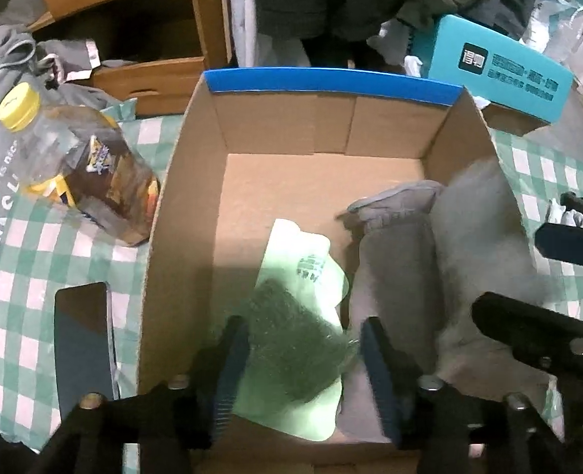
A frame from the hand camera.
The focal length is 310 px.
Given the green sparkly scrubber located at (300, 347) and the yellow-capped bottle located at (79, 167), the farther one from the lens is the green sparkly scrubber.
The 3D distance between the grey cloth located at (395, 212) and the dark phone located at (82, 347) comes to 31cm.
Measured from the camera, the pale green pouch located at (305, 257) is 26cm away.
The vector from the pale green pouch located at (305, 257) to the yellow-capped bottle located at (79, 167) has a length of 19cm.
Straight-line distance, the cardboard box located at (184, 187) to the green sparkly scrubber located at (300, 347): 14cm.
Between the point at (236, 8) and the dark phone located at (82, 347), the more distant from the lens is the point at (236, 8).
